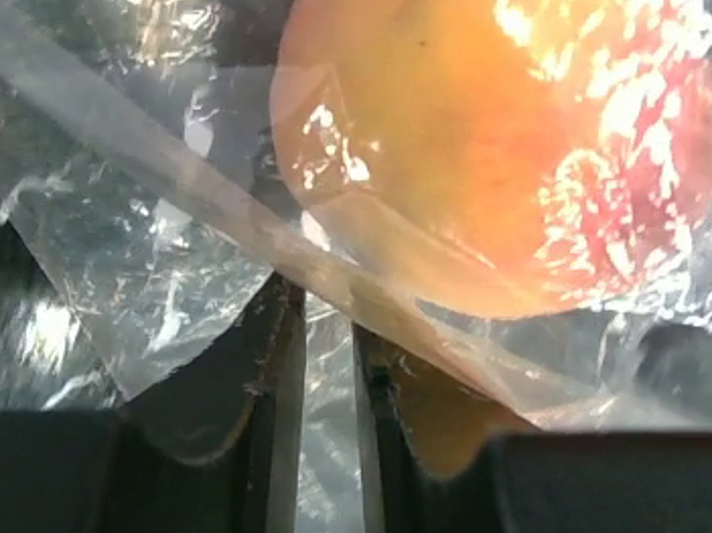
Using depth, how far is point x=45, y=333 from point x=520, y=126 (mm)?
Around 104 mm.
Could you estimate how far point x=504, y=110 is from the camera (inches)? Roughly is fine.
5 in, roughly.
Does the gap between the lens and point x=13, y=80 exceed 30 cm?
No.
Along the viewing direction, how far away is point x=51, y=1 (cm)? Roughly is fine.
Depth: 14 cm.
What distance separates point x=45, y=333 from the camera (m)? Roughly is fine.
Point x=45, y=333 sits about 0.16 m away.
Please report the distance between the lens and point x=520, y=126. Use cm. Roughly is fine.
Roughly 12 cm.
